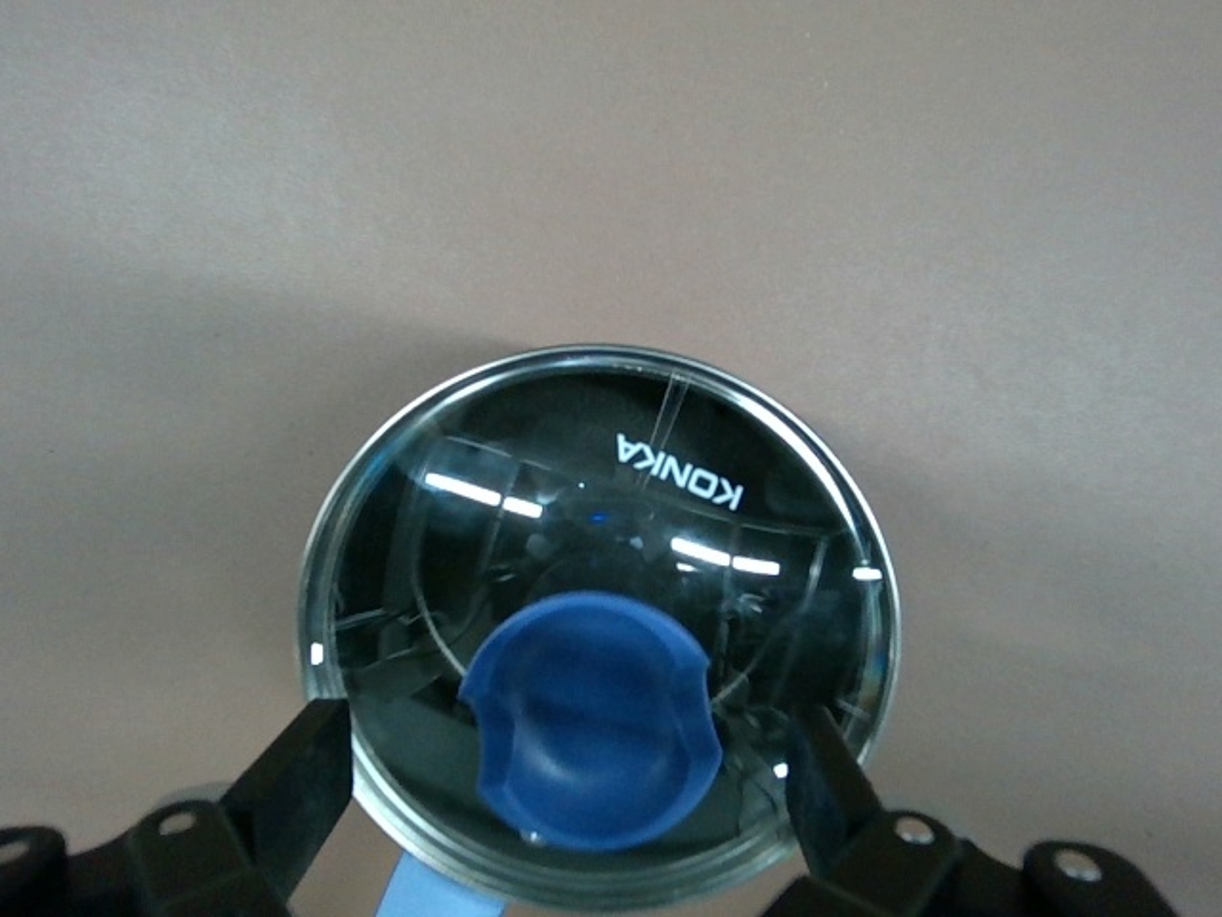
> Would the blue lid knob seen at (594, 721) go between two walls 0.035 m apart?
no
> What's the depth to the blue lid knob seen at (594, 721)? In m, please.
Its depth is about 0.165 m.
